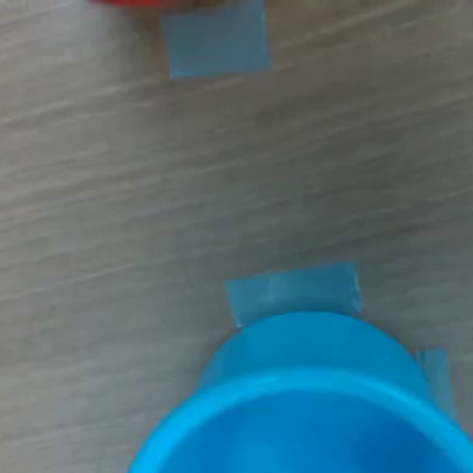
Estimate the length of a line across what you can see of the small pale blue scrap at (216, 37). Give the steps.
Actual size ≈ 3.0 cm
Edges: (166, 44), (265, 32)
Apparent size = √((265 - 166)² + (44 - 32)²) = 100 px
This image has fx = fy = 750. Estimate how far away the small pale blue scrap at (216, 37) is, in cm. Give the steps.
Depth = focal length × actual size / apparent size = 750 × 3.0 / 100 = 22.5 cm
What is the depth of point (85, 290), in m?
0.256
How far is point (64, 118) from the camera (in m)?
0.239
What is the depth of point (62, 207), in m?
0.248
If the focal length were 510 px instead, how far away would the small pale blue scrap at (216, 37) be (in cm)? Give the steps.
Depth = focal length × actual size / apparent size = 510 × 3.0 / 100 = 15.3 cm
